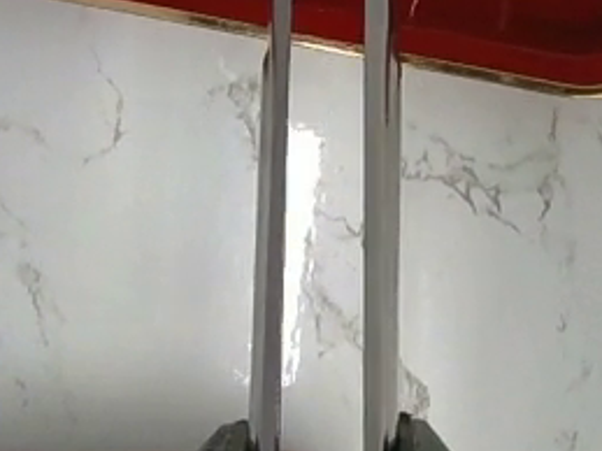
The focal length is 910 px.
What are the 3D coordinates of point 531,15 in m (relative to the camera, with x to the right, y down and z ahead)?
(0.058, -0.053, 0.235)

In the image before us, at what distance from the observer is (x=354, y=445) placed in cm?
26.8

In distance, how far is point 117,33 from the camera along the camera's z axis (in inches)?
10.00

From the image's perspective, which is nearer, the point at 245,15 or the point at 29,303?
the point at 245,15

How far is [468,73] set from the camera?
0.223m

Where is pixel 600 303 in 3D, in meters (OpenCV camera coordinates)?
(0.083, 0.022, 0.249)

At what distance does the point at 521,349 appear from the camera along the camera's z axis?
0.255 meters

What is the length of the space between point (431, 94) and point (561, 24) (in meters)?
0.037

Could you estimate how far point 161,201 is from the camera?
0.858 feet

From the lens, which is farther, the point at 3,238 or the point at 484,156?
the point at 3,238

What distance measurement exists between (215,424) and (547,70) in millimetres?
139

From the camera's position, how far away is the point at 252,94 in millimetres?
252

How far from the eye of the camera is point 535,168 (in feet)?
0.803

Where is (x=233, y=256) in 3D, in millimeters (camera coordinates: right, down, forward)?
(-19, 9, 262)

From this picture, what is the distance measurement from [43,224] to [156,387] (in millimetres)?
58

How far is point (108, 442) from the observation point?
0.280 m

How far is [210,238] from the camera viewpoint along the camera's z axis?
262 mm

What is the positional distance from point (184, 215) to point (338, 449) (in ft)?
0.272

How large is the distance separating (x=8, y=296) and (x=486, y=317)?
0.463 feet
